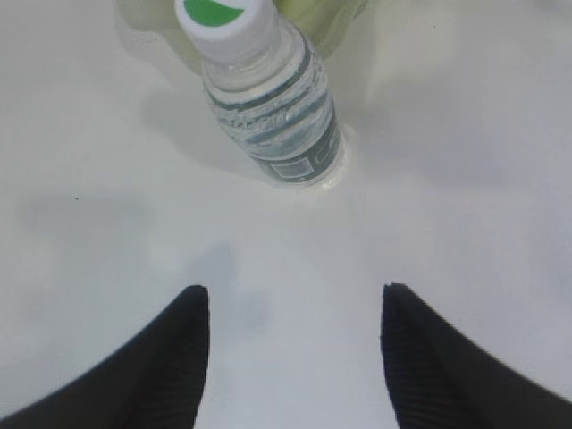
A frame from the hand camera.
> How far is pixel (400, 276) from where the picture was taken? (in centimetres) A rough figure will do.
Close to 29 centimetres.
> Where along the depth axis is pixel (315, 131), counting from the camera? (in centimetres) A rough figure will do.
I'd say 22 centimetres.
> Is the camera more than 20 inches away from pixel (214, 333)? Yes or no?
No
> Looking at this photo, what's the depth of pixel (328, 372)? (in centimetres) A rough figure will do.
The depth is 28 centimetres.
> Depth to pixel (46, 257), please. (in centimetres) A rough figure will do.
Maybe 34 centimetres.
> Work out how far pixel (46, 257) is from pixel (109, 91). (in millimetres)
That's roughly 140 millimetres.
